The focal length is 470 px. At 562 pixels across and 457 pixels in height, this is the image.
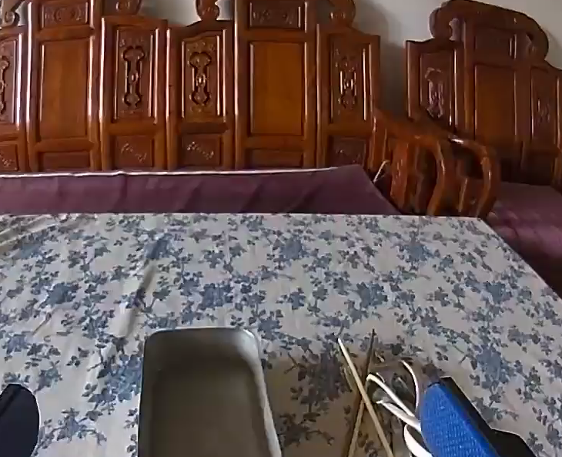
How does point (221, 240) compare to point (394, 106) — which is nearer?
point (221, 240)

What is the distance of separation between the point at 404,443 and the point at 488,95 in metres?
1.48

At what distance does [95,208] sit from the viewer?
46.64 inches

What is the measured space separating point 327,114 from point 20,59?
1066 millimetres

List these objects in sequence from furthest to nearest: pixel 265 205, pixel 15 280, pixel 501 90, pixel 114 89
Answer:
pixel 501 90 → pixel 114 89 → pixel 265 205 → pixel 15 280

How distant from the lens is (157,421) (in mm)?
445

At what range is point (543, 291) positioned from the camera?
2.433 ft

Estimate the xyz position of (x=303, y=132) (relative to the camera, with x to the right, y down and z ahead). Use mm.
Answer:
(77, -315, 1536)

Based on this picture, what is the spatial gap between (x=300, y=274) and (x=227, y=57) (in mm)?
976

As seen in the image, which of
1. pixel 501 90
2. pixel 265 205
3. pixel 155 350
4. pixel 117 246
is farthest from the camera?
pixel 501 90

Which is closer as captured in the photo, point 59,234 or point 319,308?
point 319,308

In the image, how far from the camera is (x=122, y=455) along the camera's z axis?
0.40m

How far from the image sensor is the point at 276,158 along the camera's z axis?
5.066 ft

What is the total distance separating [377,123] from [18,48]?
1241 mm

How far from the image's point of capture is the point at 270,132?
152.5 centimetres

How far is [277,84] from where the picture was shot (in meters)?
1.50

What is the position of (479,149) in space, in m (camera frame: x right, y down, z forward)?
(0.491, -0.195, 1.087)

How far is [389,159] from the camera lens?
1417mm

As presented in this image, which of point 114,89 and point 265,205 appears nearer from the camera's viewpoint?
point 265,205

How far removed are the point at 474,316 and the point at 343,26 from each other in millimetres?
1141

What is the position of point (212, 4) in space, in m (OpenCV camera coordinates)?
(-0.208, -0.732, 1.411)

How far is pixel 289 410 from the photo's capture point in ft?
1.58

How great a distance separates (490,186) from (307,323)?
2.201 ft
